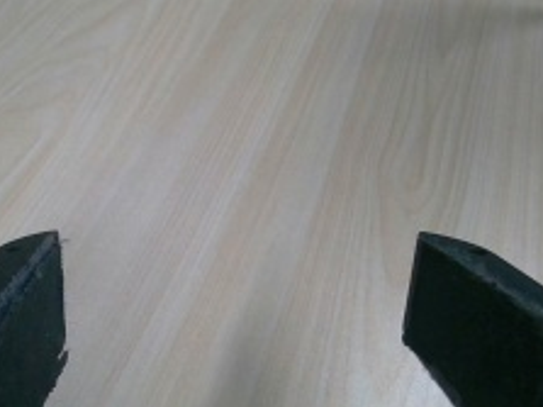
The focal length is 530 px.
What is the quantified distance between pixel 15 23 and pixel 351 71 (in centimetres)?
18.2

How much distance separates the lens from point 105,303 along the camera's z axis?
0.18m

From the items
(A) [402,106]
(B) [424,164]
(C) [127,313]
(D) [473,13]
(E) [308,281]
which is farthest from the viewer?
(D) [473,13]

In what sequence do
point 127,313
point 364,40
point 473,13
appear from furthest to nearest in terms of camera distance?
point 473,13
point 364,40
point 127,313

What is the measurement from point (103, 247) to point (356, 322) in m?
0.10

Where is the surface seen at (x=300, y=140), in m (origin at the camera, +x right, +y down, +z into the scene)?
(0.012, -0.028, 0.247)

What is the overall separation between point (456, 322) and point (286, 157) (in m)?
0.15

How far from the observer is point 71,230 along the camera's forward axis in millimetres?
196

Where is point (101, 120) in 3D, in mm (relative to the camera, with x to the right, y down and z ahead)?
(-78, -38, 237)

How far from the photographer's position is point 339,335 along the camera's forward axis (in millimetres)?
187

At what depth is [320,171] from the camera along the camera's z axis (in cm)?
23.6

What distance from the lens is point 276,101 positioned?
0.859 feet

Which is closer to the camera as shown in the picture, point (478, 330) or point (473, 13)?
point (478, 330)

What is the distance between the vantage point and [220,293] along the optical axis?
0.19 metres

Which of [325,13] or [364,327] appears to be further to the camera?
[325,13]

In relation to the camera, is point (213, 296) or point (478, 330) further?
point (213, 296)

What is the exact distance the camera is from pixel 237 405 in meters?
0.16

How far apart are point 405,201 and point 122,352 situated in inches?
5.20

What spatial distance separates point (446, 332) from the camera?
9.6 cm

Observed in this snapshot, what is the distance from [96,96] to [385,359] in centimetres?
17.2

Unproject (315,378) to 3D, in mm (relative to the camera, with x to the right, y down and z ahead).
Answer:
(14, 58, 175)

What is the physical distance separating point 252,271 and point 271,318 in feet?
0.07

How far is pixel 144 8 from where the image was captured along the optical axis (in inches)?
11.79
